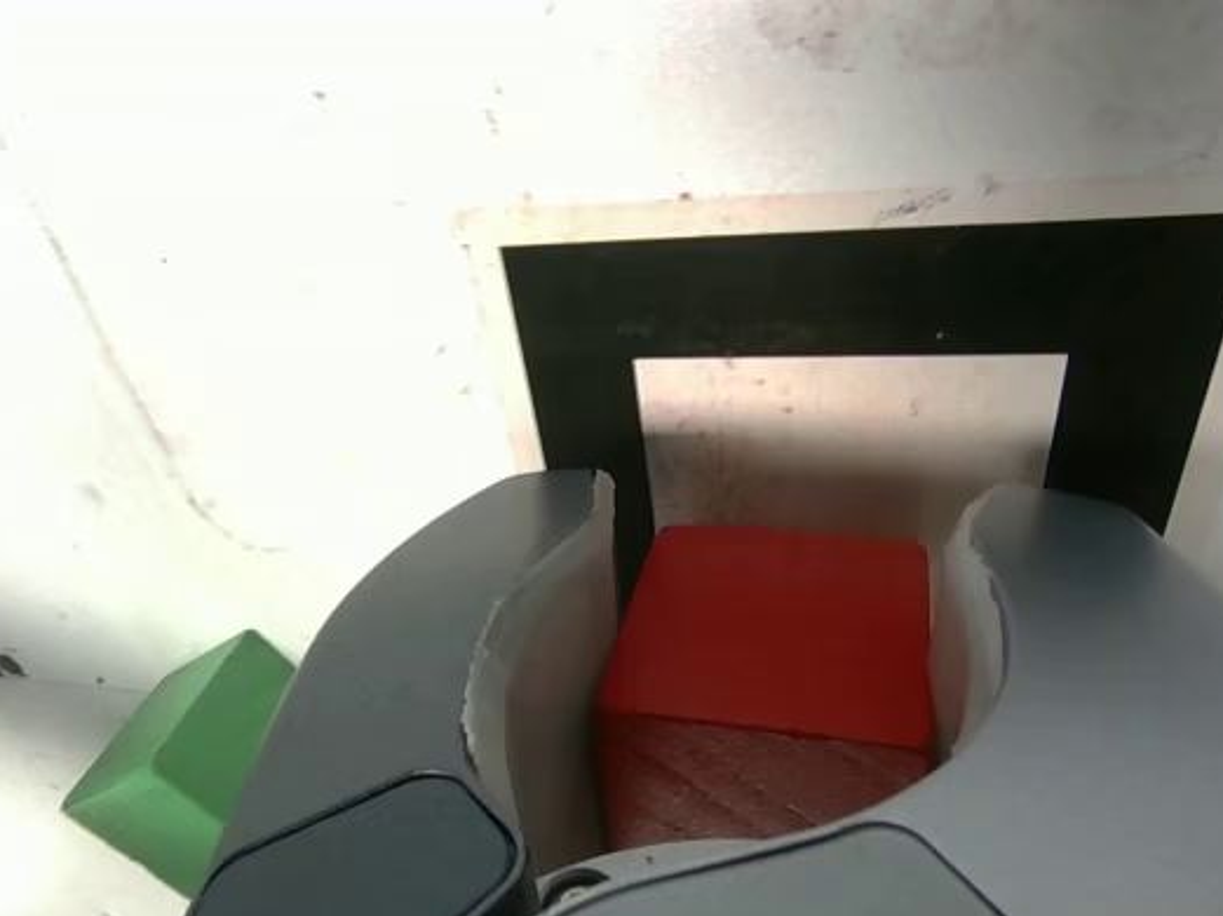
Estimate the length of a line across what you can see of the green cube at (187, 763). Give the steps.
Actual span ≈ 5.5 cm
Opposite edges: (124, 856), (269, 645)
Span in the image = √((269 − 124)² + (856 − 645)²) = 256 px
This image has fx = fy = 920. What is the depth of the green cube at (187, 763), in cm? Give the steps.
Depth = focal length × actual span / span in the image = 920 × 5.5 / 256 = 19.8 cm
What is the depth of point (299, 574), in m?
0.19
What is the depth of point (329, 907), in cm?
6.6
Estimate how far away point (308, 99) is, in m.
0.13
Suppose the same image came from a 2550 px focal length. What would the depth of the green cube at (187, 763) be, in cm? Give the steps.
Depth = focal length × actual span / span in the image = 2550 × 5.5 / 256 = 54.8 cm
